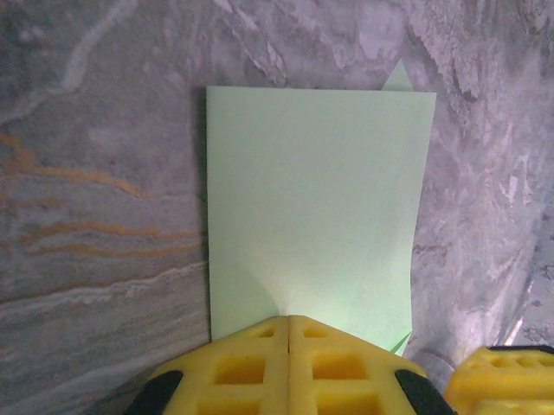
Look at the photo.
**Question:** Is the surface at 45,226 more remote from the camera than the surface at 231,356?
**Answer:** nope

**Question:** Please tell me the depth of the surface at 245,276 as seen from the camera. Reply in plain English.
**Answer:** It's 78mm away.

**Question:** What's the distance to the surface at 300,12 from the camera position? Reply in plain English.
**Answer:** It's about 73mm away.

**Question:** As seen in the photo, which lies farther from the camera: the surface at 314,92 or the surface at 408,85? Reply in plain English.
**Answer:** The surface at 408,85, by depth.

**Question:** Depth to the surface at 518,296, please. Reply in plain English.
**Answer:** The camera is 449mm from the surface at 518,296.

